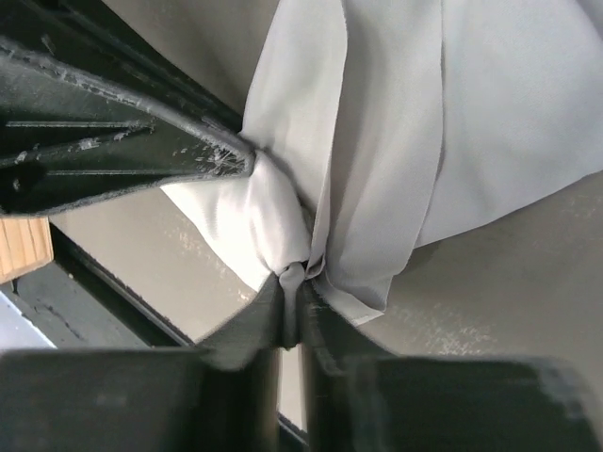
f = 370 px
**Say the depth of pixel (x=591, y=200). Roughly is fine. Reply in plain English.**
4 inches.

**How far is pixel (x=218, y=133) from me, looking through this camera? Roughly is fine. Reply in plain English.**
Estimated at 5 inches.

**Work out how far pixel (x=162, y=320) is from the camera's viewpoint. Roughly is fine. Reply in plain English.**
It's 10 inches away.

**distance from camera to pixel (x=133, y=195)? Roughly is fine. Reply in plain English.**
Depth: 8 inches.

